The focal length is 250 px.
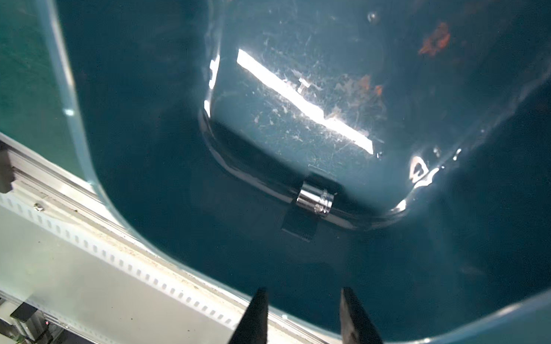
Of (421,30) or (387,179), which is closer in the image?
(421,30)

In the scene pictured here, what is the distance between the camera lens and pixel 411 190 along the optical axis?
135 millimetres

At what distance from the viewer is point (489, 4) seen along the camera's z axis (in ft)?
0.28

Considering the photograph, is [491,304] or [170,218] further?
[170,218]

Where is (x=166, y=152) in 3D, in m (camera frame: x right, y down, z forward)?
(-0.054, -0.009, 0.131)

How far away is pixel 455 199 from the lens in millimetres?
119

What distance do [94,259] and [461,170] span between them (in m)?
0.38

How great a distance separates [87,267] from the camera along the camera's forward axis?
0.34 metres

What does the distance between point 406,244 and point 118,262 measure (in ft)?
1.01

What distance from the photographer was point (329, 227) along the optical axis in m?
0.16

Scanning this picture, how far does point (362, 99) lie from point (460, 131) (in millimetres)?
48

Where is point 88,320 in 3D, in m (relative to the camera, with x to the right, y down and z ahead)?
(-0.331, 0.247, 0.477)

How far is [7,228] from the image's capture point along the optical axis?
0.34m

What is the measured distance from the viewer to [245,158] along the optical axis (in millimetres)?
161

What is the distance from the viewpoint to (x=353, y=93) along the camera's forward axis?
0.387 feet

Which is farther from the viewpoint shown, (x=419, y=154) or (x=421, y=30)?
(x=419, y=154)

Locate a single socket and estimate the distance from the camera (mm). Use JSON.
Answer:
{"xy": [314, 201], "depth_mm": 149}

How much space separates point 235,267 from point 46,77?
6.67 inches
